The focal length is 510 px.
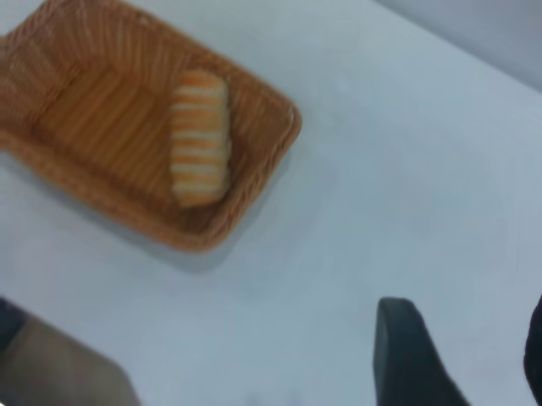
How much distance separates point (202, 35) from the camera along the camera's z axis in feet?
2.139

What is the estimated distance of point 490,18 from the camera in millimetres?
678

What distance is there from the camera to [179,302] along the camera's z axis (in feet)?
1.743

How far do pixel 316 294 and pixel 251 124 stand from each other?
0.652 ft

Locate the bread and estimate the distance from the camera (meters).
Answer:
(200, 138), 0.523 meters

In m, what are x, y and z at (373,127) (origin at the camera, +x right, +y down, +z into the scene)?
(0.134, -0.100, 0.643)

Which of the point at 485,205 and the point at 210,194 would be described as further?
the point at 485,205

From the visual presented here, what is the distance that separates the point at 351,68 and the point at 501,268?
306 millimetres

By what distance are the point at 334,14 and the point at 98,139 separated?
0.354 m

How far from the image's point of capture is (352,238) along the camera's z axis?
0.585m

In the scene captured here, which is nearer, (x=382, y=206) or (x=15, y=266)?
(x=15, y=266)

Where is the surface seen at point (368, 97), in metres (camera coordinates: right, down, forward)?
(0.130, -0.140, 0.657)

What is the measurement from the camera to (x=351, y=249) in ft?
1.903

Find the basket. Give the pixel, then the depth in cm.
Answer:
(102, 110), 58.6 cm

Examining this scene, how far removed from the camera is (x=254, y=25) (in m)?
0.670

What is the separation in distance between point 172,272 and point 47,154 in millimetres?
181

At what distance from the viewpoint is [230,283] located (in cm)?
54.6

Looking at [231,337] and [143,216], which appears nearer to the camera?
[143,216]

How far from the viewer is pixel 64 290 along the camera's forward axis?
0.521 meters
